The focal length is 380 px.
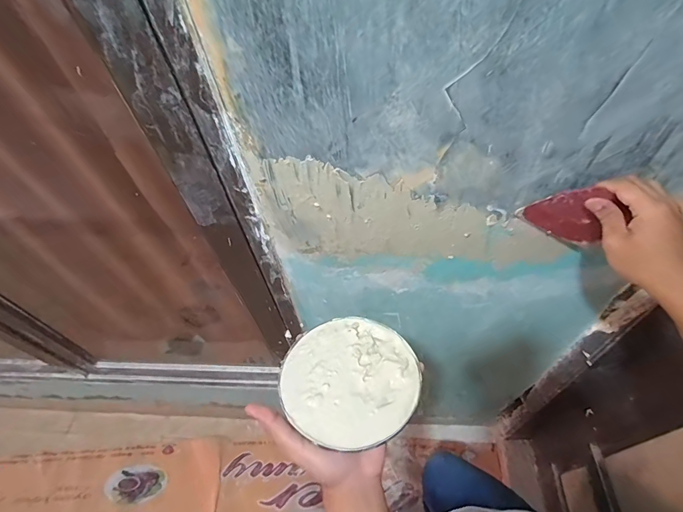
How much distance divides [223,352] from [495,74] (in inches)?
56.18

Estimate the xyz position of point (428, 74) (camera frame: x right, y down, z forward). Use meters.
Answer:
(0.085, -0.177, 0.368)

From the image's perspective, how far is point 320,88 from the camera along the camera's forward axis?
0.387m

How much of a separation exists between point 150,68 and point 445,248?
0.441 m

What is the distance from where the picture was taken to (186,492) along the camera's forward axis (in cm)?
131.3

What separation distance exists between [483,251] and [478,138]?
209 mm

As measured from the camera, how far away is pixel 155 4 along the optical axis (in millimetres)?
337

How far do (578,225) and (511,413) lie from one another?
2.931 feet

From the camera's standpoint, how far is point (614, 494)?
80.5 centimetres

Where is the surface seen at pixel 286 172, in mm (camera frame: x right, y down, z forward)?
(-69, -106, 479)

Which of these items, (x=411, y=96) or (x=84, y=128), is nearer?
(x=411, y=96)

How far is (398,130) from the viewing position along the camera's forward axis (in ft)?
1.376

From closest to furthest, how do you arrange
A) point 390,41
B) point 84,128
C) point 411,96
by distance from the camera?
point 390,41, point 411,96, point 84,128

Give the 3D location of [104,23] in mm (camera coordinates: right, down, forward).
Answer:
(-225, -221, 359)

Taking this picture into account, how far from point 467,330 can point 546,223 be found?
0.351 m

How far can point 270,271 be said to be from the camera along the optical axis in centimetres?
66.0

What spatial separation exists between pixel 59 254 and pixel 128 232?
0.259 metres

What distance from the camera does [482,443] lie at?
1.345 m

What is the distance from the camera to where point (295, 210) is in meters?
0.532

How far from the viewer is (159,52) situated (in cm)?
37.8

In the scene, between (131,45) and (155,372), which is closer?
(131,45)

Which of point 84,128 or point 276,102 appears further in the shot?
point 84,128

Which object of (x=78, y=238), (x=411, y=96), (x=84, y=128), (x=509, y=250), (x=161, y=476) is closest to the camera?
(x=411, y=96)
